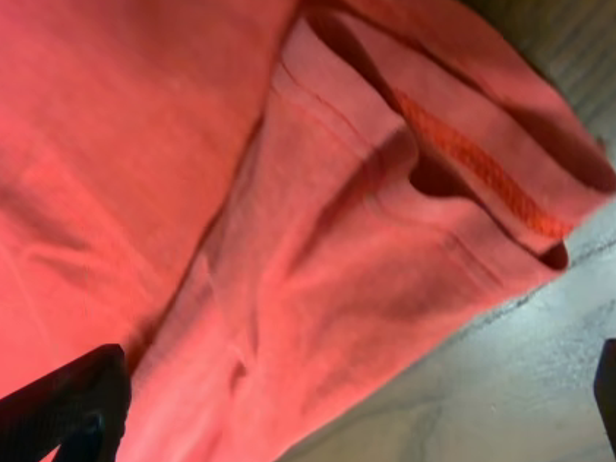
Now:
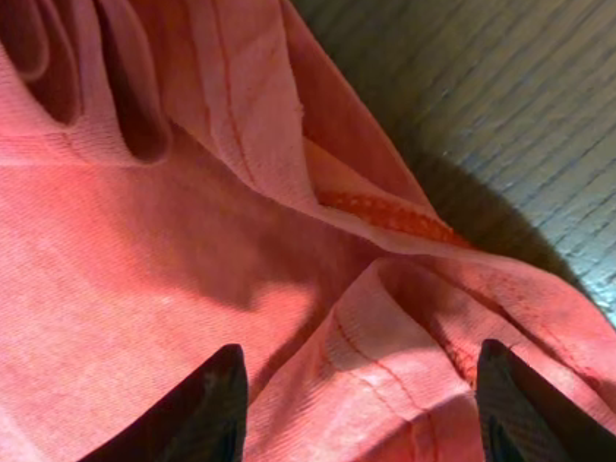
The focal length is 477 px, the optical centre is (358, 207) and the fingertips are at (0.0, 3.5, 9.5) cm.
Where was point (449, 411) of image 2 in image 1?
[395, 153]
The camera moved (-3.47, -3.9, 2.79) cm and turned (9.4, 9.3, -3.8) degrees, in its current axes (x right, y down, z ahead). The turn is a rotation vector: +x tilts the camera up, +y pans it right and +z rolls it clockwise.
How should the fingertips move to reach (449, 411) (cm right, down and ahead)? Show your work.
Match in image 1: (395, 153)
Lens distortion: small
Without the rotation = (395, 153) rotated by (-9.4, -9.3, 3.8) degrees = (318, 232)
Parallax in y = 232 − 411 = -179 px
Pixels from centre = 232 − 207 = 25 px
Depth = (focal length × move down − pixels from centre × move ahead) ÷ parallax = (477 × (-3.9) − 25 × 2.79) ÷ (-179) = (-1860.3 − 69.75) ÷ (-179) = -1930.05 ÷ (-179) = 10.8 cm
Right of the camera = (x − centre x) × depth ÷ focal length = (449 − 358) × 10.8 ÷ 477 = 2.1 cm
Down from the camera = (y − centre y) × depth ÷ focal length = (411 − 207) × 10.8 ÷ 477 = 4.6 cm
Offset = (right, down, depth) − fingertips = (2.1, 4.6, 10.8) − (0.0, 3.5, 9.5) = (2.1, 1.1, 1.3) cm
Is that point where the fingertips would close? maybe
